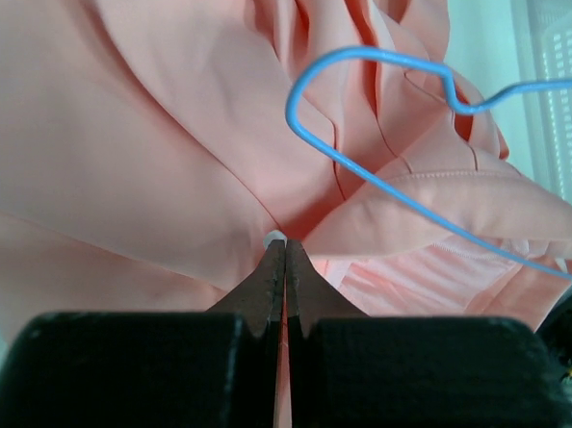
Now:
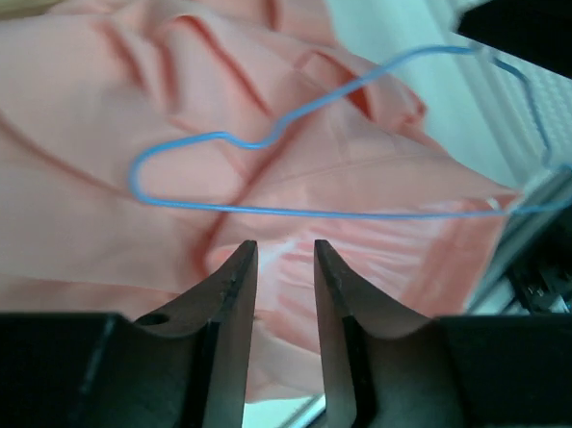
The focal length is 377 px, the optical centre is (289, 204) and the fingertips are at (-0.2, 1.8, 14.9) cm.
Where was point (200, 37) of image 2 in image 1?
[346, 0]
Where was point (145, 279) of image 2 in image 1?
[209, 271]
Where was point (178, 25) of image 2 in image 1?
out of view
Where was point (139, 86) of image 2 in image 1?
[265, 33]
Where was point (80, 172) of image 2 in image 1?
[175, 119]
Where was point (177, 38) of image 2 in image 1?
out of view
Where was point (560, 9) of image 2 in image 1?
out of view
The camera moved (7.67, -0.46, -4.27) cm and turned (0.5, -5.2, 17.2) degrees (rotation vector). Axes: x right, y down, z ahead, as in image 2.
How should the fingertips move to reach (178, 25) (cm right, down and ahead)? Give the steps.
Same point in image 1: out of view, so can't triangulate
Depth by eye: about 22.3 cm
Right of the camera = (x - centre x) * depth / focal length = (178 - 289) * 22.3 / 377 = -6.6 cm
Down from the camera = (y - centre y) * depth / focal length = (25 - 204) * 22.3 / 377 = -10.6 cm
Offset = (right, down, depth) - fingertips = (-6.6, -10.6, 22.3) - (-0.2, 1.8, 14.9) = (-6.4, -12.4, 7.4) cm
Is that point where the fingertips would close? no
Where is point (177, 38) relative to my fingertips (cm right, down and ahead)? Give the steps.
Same point in image 1: out of view, so can't triangulate
Depth by eye: about 22.1 cm
Right of the camera = (x - centre x) * depth / focal length = (177 - 289) * 22.1 / 377 = -6.6 cm
Down from the camera = (y - centre y) * depth / focal length = (38 - 204) * 22.1 / 377 = -9.7 cm
Offset = (right, down, depth) - fingertips = (-6.6, -9.7, 22.1) - (-0.2, 1.8, 14.9) = (-6.4, -11.5, 7.2) cm
Is that point where the fingertips would close? no
